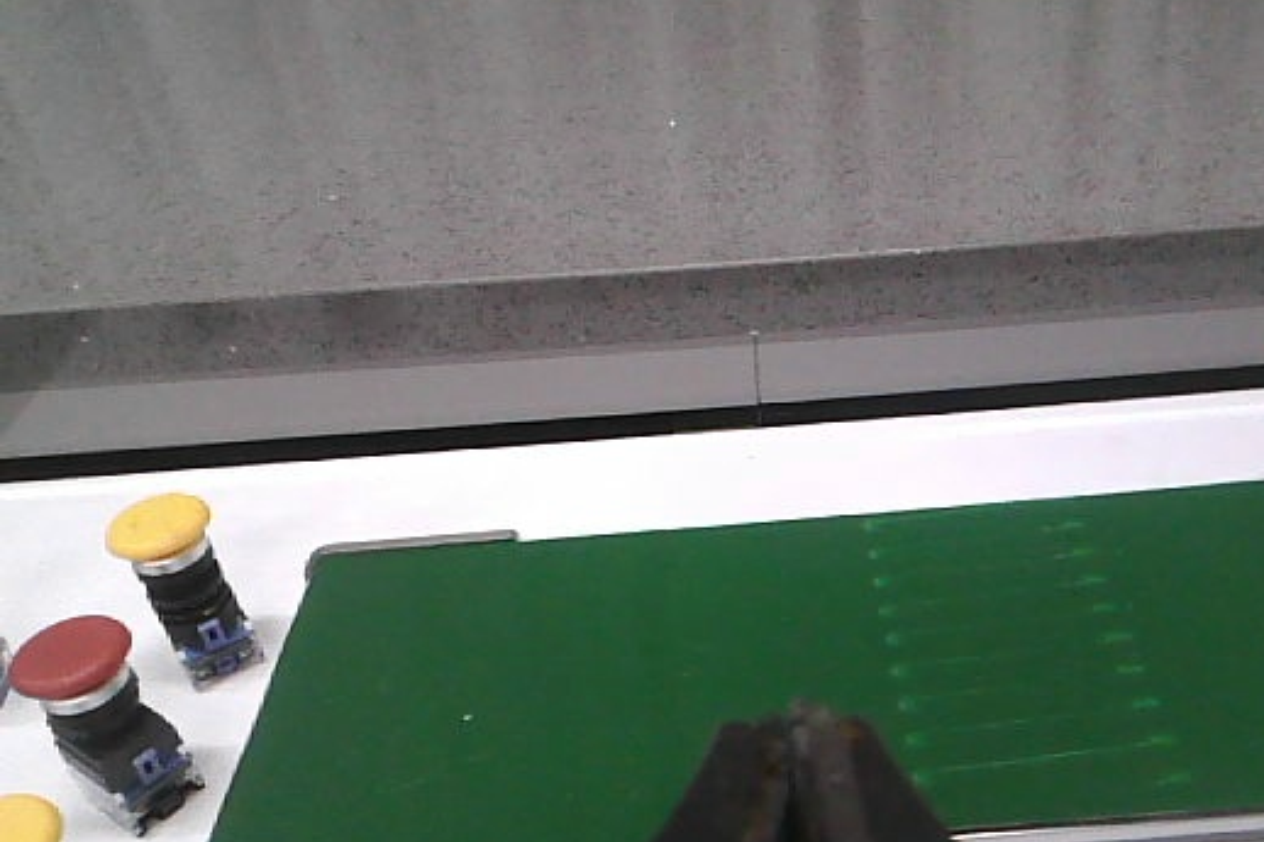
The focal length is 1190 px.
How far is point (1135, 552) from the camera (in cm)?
42.7
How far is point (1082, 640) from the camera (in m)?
0.394
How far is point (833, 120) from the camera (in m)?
0.705
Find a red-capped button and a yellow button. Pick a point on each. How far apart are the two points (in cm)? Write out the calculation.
Red-capped button: at (74, 657), depth ≈ 40.4 cm
Yellow button: at (159, 528), depth ≈ 46.1 cm
Offset in the image plane ≈ 4.3 cm
Depth offset = 46.1 − 40.4 = 5.7 cm
Distance = √(offset in the image plane² + depth offset²) = √(4.3² + 5.7²) = 7.1 cm
